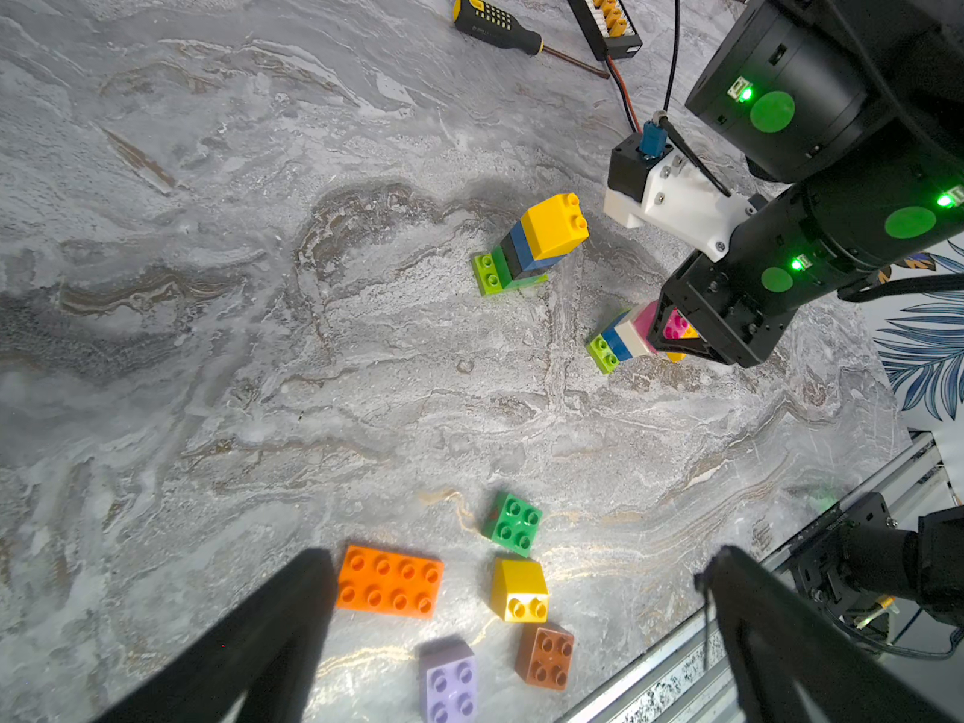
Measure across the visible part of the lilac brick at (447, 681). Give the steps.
Actual span ≈ 3.3 cm
Endpoints: (422, 682), (476, 681)
Span in the image = √((476 - 422)² + (682 - 681)²) = 54 px
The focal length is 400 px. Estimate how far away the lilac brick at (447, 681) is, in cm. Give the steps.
Depth = focal length × actual span / span in the image = 400 × 3.3 / 54 = 24.4 cm
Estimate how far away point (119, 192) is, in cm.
24.8
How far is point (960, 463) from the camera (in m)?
0.609
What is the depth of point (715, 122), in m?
0.196
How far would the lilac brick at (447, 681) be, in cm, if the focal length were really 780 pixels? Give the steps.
Depth = focal length × actual span / span in the image = 780 × 3.3 / 54 = 47.7 cm
